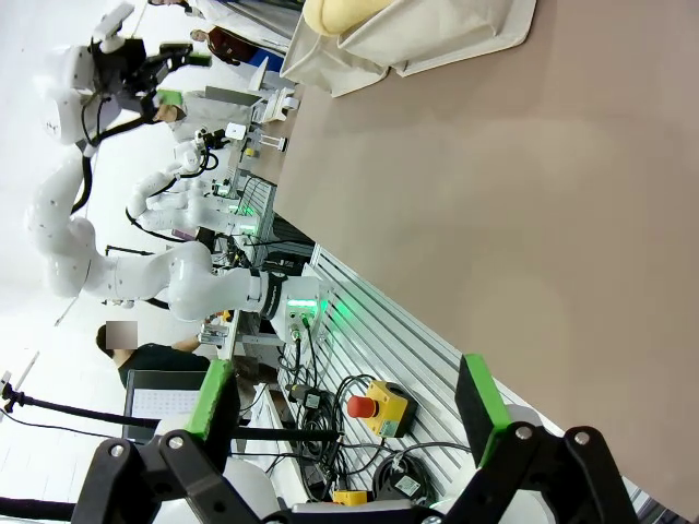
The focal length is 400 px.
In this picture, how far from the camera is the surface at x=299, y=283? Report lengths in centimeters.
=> about 105.1cm
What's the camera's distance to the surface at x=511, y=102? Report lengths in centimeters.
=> about 35.8cm
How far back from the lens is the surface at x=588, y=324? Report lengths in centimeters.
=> about 25.4cm
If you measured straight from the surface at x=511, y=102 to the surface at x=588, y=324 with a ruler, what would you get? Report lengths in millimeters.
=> about 234mm
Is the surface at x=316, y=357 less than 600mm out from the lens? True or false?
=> false
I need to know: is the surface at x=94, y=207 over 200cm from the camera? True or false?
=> true
